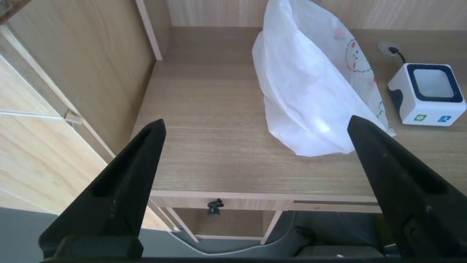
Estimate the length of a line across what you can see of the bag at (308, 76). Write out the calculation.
Physical size ≈ 22.4 cm
Edge pixels: (263, 93), (364, 56)
Apparent size = √((364 - 263)² + (93 - 56)²) = 108 px
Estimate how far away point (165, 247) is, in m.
1.031
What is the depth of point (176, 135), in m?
0.468
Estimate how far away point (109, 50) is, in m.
0.426
